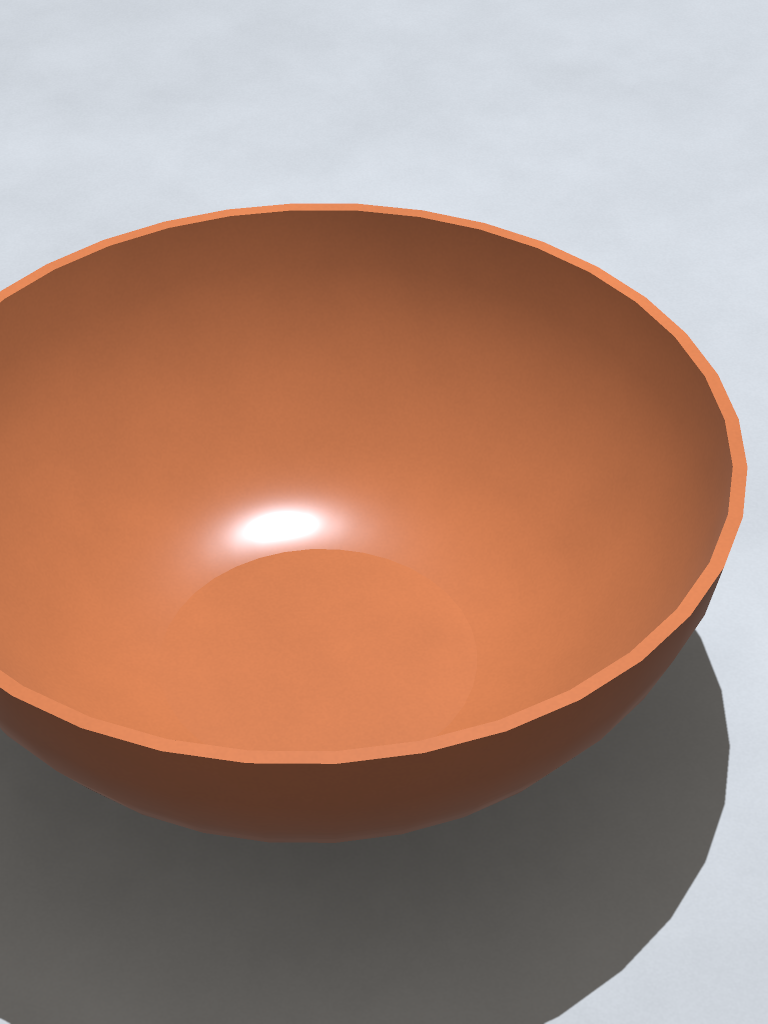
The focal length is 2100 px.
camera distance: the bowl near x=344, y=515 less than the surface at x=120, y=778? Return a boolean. False
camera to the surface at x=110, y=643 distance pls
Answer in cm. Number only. 48.1
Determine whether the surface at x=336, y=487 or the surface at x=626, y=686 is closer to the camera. surface at x=626, y=686
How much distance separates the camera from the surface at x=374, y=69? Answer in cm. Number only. 69.1
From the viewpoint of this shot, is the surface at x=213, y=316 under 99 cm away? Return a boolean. True
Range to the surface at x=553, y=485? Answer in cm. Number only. 49.8
